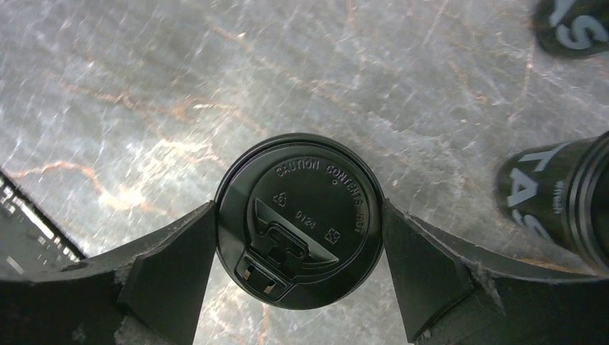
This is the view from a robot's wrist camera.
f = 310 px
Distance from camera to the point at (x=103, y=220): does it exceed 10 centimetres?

Yes.

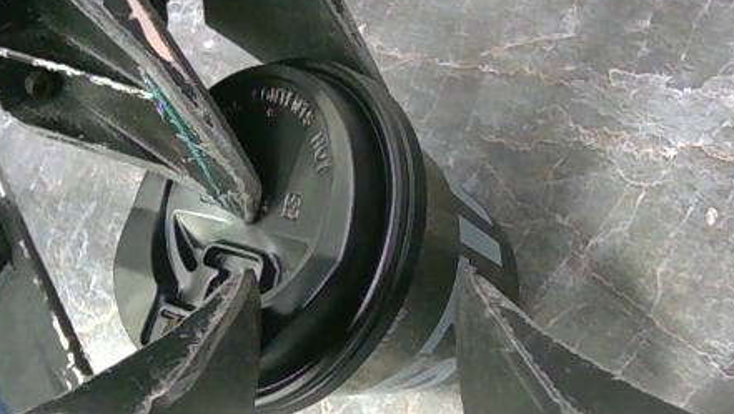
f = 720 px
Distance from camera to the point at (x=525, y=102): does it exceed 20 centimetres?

Yes.

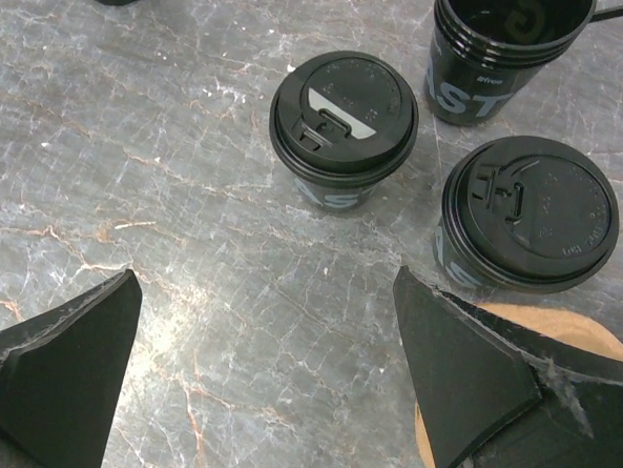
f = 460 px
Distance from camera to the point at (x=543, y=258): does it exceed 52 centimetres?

No.

